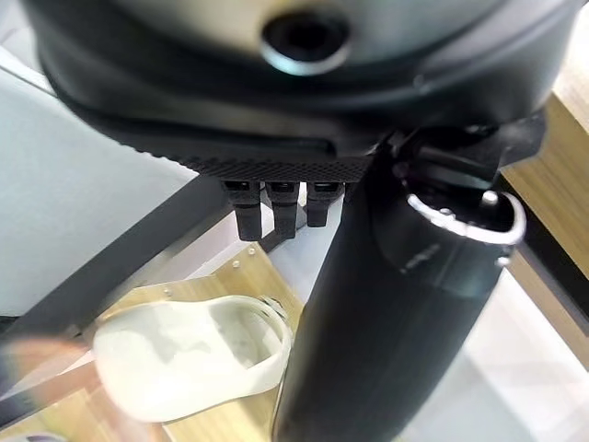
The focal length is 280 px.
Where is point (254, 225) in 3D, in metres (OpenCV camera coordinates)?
(-0.032, -0.004, 0.168)

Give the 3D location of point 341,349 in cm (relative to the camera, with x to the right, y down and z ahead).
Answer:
(0.8, 2.6, 6.3)

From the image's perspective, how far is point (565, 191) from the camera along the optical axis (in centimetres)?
22.7

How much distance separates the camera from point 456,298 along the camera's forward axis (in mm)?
50

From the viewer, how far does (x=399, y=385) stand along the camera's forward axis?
0.200ft

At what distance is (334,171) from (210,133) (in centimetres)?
3.8

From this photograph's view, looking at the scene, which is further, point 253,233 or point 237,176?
point 253,233

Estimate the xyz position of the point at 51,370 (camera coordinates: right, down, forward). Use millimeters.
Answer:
(-178, 96, 191)

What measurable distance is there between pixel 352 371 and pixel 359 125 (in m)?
0.053

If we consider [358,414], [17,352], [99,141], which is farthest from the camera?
[99,141]

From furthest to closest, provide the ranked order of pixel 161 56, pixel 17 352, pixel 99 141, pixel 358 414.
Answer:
1. pixel 99 141
2. pixel 17 352
3. pixel 358 414
4. pixel 161 56

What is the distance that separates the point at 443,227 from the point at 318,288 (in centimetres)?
3.3

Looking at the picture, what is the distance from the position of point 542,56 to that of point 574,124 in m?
0.219

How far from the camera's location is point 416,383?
61mm

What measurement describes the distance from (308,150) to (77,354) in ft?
0.742

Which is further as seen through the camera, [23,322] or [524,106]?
[23,322]

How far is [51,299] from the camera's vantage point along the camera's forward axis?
0.543 feet

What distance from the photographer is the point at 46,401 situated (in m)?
0.198

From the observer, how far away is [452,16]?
4.1 centimetres

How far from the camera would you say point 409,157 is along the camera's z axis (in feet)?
0.177

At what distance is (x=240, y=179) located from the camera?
9.2cm

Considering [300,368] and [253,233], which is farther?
[253,233]

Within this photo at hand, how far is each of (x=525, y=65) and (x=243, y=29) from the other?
0.155 ft
